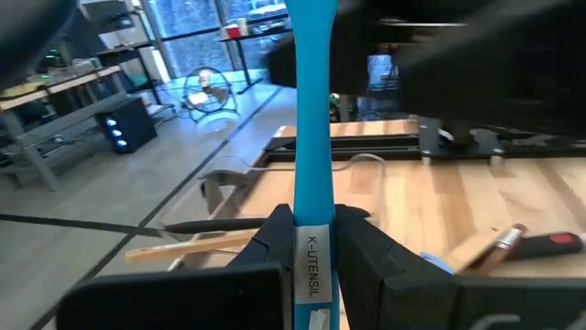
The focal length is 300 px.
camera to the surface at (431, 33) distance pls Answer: About 130 millimetres.
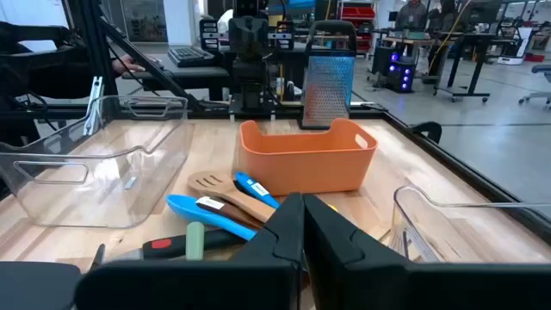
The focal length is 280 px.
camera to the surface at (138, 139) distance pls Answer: About 604 millimetres.
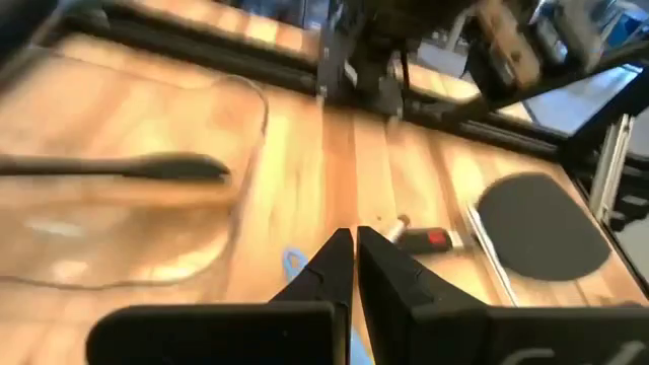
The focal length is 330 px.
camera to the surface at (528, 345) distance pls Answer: About 36 millimetres.
